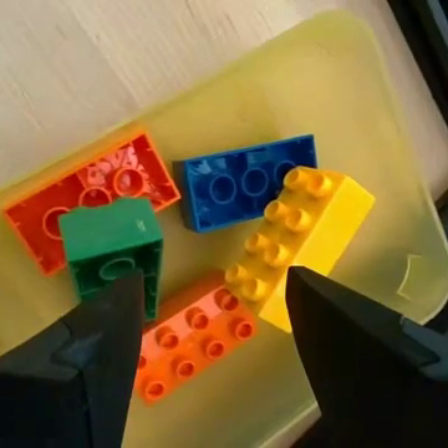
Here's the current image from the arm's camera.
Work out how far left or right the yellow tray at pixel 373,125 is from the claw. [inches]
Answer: right 2.7
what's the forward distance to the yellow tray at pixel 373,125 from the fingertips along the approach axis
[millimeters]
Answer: 69
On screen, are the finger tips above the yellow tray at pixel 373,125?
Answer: no
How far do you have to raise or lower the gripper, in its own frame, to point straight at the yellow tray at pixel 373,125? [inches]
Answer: up 1.4
